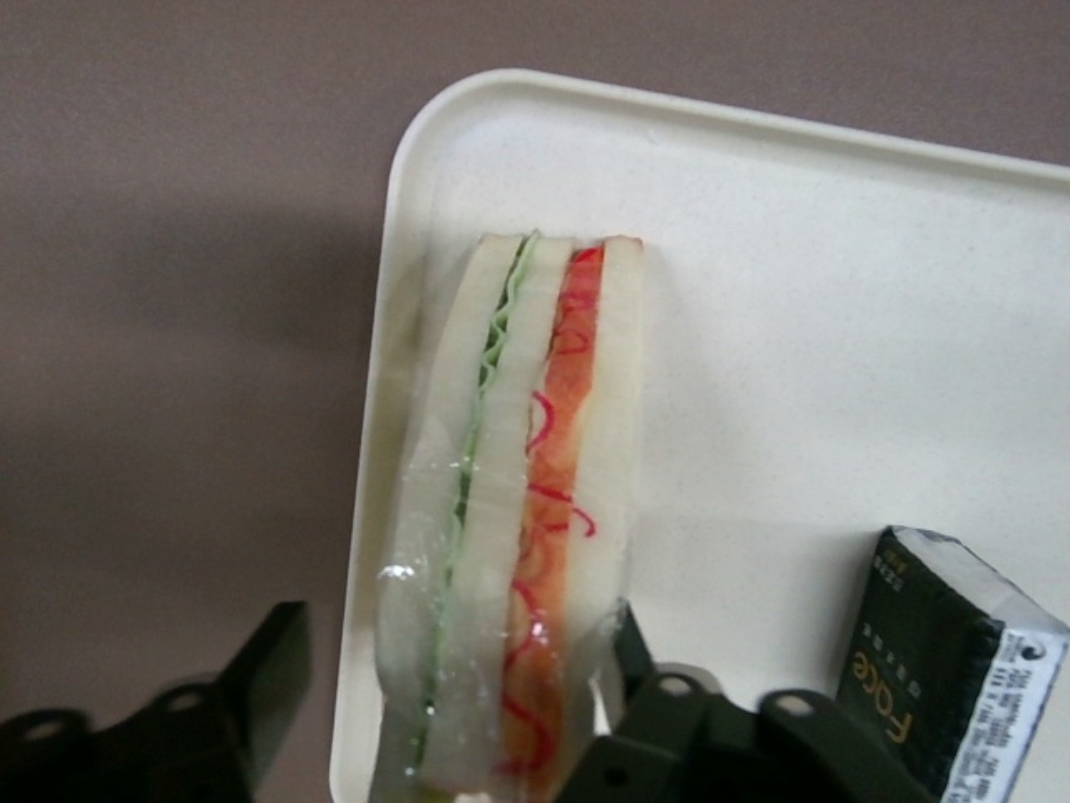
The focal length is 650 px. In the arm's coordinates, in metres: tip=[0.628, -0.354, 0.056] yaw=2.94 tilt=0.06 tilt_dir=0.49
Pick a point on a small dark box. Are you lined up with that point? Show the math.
Small dark box: at (947, 661)
Where the gripper would land: (491, 617)
Gap right in the image ≈ 0.115 m
Gap up in the image ≈ -0.011 m
Image right, in the arm's axes = (cos(yaw), sin(yaw)) = (cos(2.94), sin(2.94)) = (-0.980, 0.200)
Image up, in the arm's axes = (-sin(yaw), cos(yaw)) = (-0.200, -0.980)
Move = gap right * image right + gap up * image up = 0.115 * (-0.980, 0.200) + (-0.011) * (-0.200, -0.980) = (-0.111, 0.034) m
Target = tip + move = (0.628, -0.354) + (-0.111, 0.034) = (0.517, -0.320) m
Length of the move = sqrt((-0.111)^2 + 0.034^2) = 0.116 m
Lined up (within 0.02 m)? 0.116 >= 0.02, so no
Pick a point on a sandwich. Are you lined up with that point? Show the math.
Sandwich: at (520, 536)
Where the gripper would land: (491, 617)
Gap right in the image ≈ 0.010 m
Gap up in the image ≈ 0.036 m
Image right, in the arm's axes = (cos(yaw), sin(yaw)) = (cos(2.94), sin(2.94)) = (-0.980, 0.200)
Image up, in the arm's axes = (-sin(yaw), cos(yaw)) = (-0.200, -0.980)
Move = gap right * image right + gap up * image up = 0.010 * (-0.980, 0.200) + 0.036 * (-0.200, -0.980) = (-0.017, -0.033) m
Target = tip + move = (0.628, -0.354) + (-0.017, -0.033) = (0.611, -0.387) m
Length of the move = sqrt((-0.017)^2 + (-0.033)^2) = 0.037 m
Lined up (within 0.02 m)? 0.037 >= 0.02, so no
